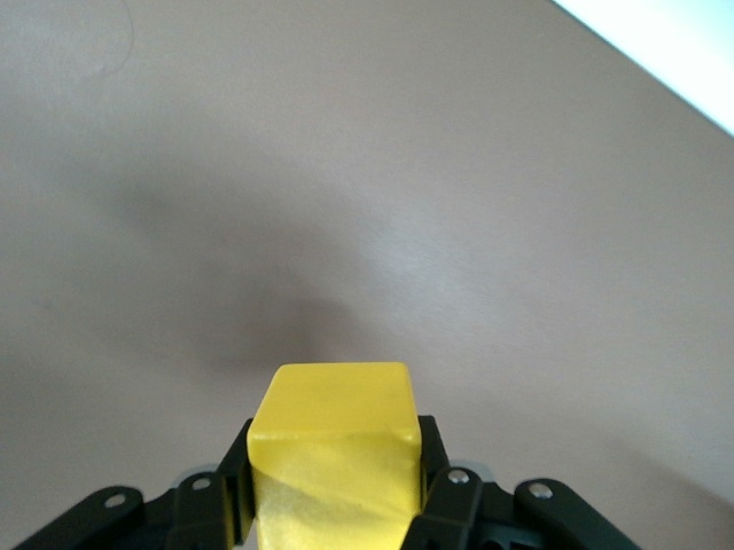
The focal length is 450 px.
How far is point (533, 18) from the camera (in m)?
0.264
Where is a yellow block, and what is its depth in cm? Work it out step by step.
Pixel: (335, 430)
Edges: (249, 456), (419, 456)
Size in pixels = 419 - 249 = 170 px
Physical size ≈ 4.8 cm
Depth = focal length × physical size / size in pixels = 450 × 4.8 / 170 = 12.7 cm
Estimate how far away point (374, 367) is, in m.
0.168
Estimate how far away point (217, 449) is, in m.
0.272
